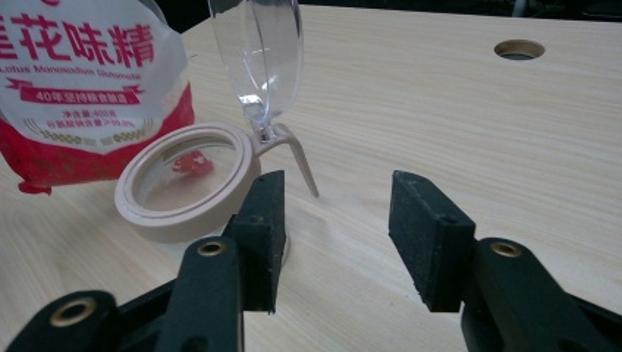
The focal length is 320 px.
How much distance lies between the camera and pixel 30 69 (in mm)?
195

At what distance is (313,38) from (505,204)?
1.188 feet

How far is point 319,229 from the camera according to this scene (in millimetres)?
244

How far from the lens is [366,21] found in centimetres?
48.7

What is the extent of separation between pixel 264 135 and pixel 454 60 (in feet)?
0.953

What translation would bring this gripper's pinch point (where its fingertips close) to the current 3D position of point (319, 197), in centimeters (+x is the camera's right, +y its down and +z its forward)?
(-0.2, 1.1, 15.3)

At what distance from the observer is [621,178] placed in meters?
0.227

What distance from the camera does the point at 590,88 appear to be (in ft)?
0.969

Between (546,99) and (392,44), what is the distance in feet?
0.643

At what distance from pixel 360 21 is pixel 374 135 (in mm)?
273

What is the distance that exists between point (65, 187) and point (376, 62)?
38.2cm

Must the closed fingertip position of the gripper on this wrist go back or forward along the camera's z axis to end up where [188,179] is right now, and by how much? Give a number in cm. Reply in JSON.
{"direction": "forward", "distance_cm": 8.9}

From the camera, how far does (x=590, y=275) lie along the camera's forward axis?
18.7cm

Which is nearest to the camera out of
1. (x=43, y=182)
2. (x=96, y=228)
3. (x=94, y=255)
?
(x=43, y=182)

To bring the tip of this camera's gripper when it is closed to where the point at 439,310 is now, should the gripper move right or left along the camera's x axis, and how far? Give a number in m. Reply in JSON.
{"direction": "right", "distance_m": 0.024}

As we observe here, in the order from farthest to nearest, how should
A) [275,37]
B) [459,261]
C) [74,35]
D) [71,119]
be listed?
[71,119] → [74,35] → [275,37] → [459,261]

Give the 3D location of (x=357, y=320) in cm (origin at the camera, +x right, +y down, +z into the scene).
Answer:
(2.8, 8.8, 19.4)

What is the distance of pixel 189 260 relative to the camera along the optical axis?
6.5 centimetres

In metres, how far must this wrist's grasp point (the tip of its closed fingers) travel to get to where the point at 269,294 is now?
0.047

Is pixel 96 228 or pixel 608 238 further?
pixel 96 228

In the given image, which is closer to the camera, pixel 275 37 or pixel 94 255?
pixel 275 37

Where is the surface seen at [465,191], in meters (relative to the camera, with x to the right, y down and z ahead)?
(0.119, 0.012, 0.243)

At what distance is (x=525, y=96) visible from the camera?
0.998ft

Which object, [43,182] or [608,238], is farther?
[43,182]

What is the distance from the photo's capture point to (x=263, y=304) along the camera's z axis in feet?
0.251

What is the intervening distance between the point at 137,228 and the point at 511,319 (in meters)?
0.160

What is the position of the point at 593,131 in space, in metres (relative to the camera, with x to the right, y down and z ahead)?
(0.233, -0.037, 0.261)
